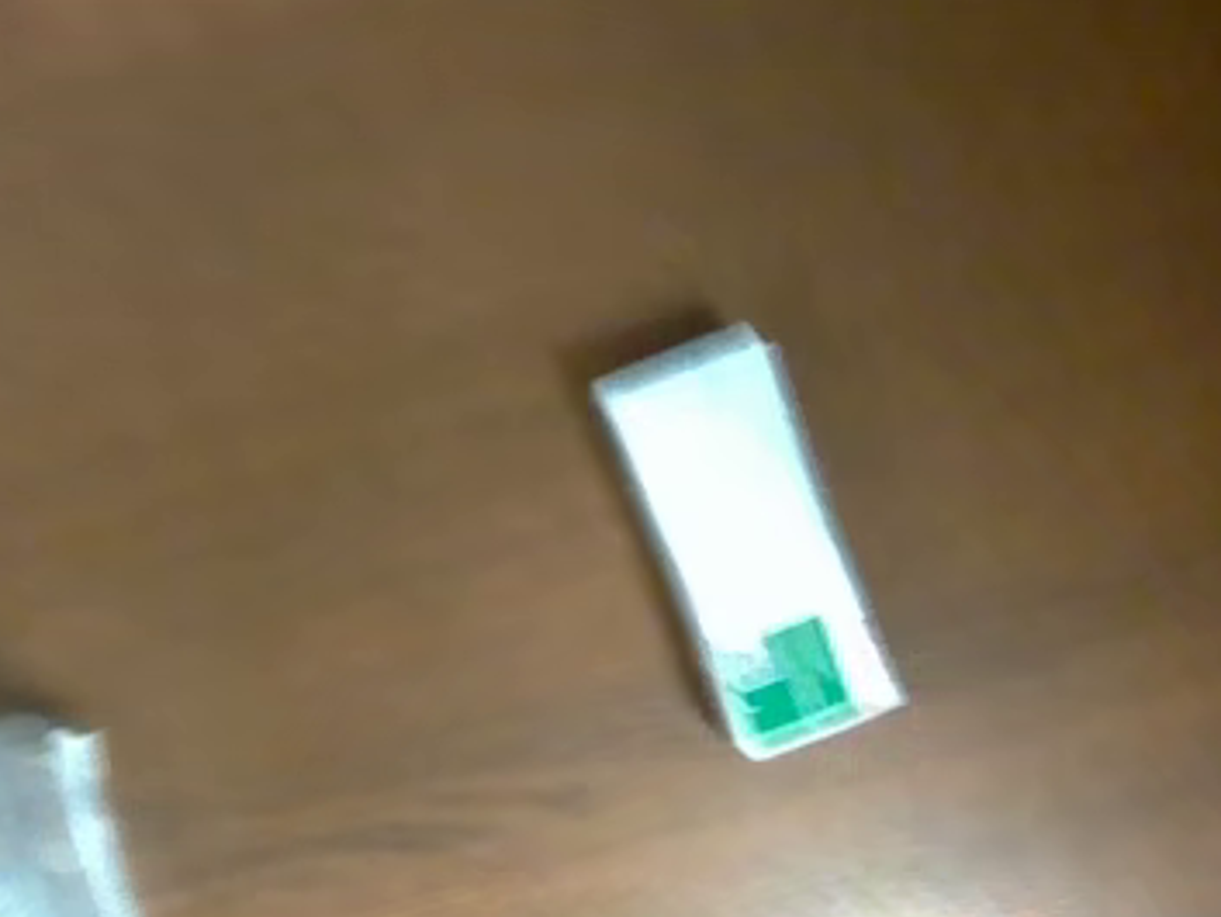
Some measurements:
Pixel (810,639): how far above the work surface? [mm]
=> 29
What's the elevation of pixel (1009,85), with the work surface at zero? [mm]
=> 0
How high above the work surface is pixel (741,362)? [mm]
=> 27
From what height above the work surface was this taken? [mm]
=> 367
